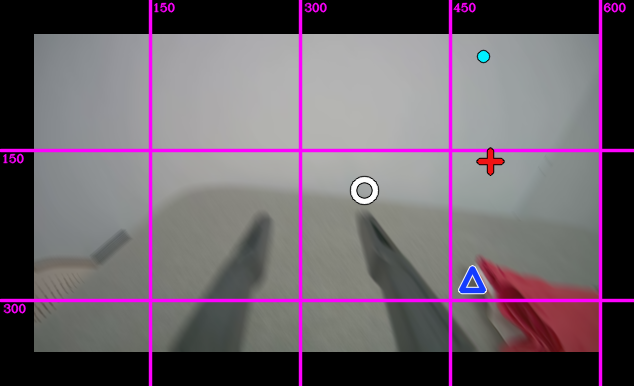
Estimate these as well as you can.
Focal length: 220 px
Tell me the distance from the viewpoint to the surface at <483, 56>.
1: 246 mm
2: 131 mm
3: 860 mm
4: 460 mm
4

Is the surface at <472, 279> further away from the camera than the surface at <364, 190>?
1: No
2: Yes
1

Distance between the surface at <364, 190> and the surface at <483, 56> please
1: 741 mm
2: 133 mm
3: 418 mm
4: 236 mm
3

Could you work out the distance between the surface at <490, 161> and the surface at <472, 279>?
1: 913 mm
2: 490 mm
2

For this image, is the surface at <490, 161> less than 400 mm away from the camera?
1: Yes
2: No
2

